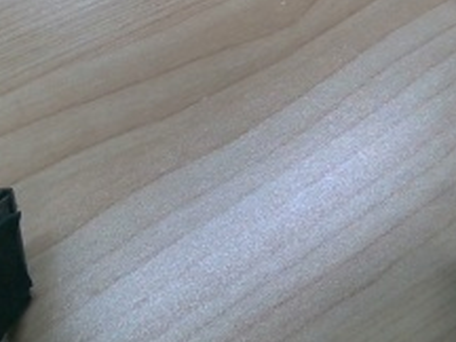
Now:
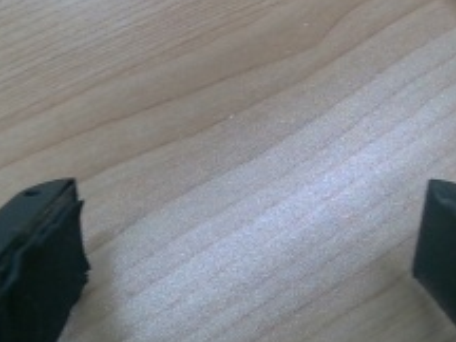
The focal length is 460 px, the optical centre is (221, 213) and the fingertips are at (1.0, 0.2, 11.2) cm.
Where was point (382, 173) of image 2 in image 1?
[367, 157]
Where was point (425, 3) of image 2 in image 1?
out of view
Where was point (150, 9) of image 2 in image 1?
out of view
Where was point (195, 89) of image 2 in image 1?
[165, 71]
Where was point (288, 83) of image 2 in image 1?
[265, 63]
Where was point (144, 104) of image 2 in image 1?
[110, 87]
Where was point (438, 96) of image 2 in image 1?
[424, 75]
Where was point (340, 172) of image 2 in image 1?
[323, 155]
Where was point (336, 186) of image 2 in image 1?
[318, 171]
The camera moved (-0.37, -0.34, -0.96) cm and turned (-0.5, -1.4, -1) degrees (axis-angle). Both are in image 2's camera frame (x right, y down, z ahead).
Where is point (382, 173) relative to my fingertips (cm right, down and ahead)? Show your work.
Same point in image 1: (367, 157)
Lens distortion: small
Corrected for the turn = (367, 157) rotated by (0.5, 1.4, 1) degrees = (381, 155)
Shift in y = 155 - 173 = -18 px
Pixels from centre = 155 - 213 = -58 px
Depth = (focal length * move down - pixels from centre * move ahead) / shift = (460 * (-0.34) - (-58) * (-0.96)) / (-18) = (-156.4 - 55.68) / (-18) = -212.08 / (-18) = 11.8 cm
Right of the camera = (x - centre x) * depth / focal length = (382 - 221) * 11.8 / 460 = 4.1 cm
Down from the camera = (y - centre y) * depth / focal length = (173 - 213) * 11.8 / 460 = -1.0 cm
Offset = (right, down, depth) - fingertips = (4.1, -1.0, 11.8) - (1.0, 0.2, 11.2) = (3.1, -1.2, 0.6) cm
Is that point where the fingertips would close? maybe
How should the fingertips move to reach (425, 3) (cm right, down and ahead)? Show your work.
Same point in image 1: out of view, so can't triangulate
Depth: about 14.2 cm
Right of the camera = (x - centre x) * depth / focal length = (425 - 221) * 14.2 / 460 = 6.3 cm
Down from the camera = (y - centre y) * depth / focal length = (3 - 213) * 14.2 / 460 = -6.5 cm
Offset = (right, down, depth) - fingertips = (6.3, -6.5, 14.2) - (1.0, 0.2, 11.2) = (5.3, -6.7, 3.0) cm
Is that point where the fingertips would close? no
